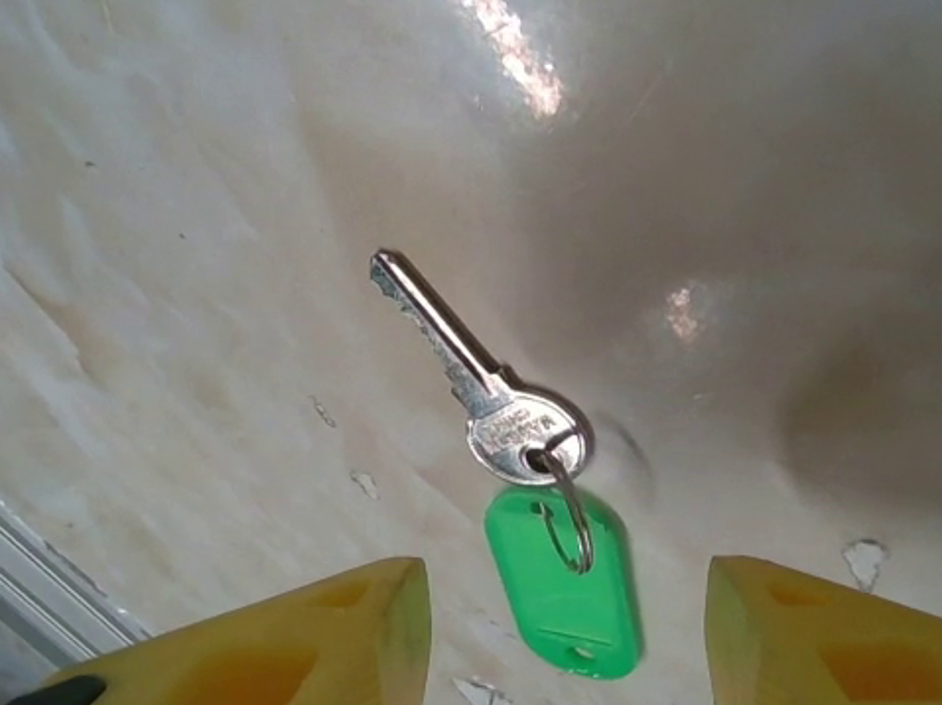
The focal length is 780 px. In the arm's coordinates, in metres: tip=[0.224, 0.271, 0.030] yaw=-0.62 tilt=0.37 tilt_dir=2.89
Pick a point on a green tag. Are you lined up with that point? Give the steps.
Green tag: pixel (578, 619)
Where the gripper would land: (621, 469)
Gap right in the picture ≈ -0.005 m
Gap up in the picture ≈ -0.037 m
Picture right, in the arm's axes = (cos(yaw), sin(yaw)) = (cos(-0.62), sin(-0.62)) = (0.814, -0.581)
Picture up, in the arm's axes = (-sin(yaw), cos(yaw)) = (0.581, 0.814)
Move = gap right × picture right + gap up × picture up = -0.005 × (0.814, -0.581) + (-0.037) × (0.581, 0.814) = (-0.026, -0.027) m
New position = tip + move = (0.224, 0.271) + (-0.026, -0.027) = (0.198, 0.244) m
Distance to move = √((-0.026)² + (-0.027)²) = 0.037 m
Lined up (within 0.02 m)? 0.037 ≥ 0.02, so no
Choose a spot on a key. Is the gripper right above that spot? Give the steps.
Key: pixel (517, 420)
Where the gripper would land: (621, 469)
Gap right in the picture ≈ -0.015 m
Gap up in the picture ≈ 0.005 m
Picture right, in the arm's axes = (cos(yaw), sin(yaw)) = (cos(-0.62), sin(-0.62)) = (0.814, -0.581)
Picture up, in the arm's axes = (-sin(yaw), cos(yaw)) = (0.581, 0.814)
Move = gap right × picture right + gap up × picture up = -0.015 × (0.814, -0.581) + 0.005 × (0.581, 0.814) = (-0.009, 0.013) m
New position = tip + move = (0.224, 0.271) + (-0.009, 0.013) = (0.215, 0.284) m
Distance to move = √((-0.009)² + 0.013²) = 0.016 m
Lined up (within 0.02 m)? 0.016 < 0.02, so yes
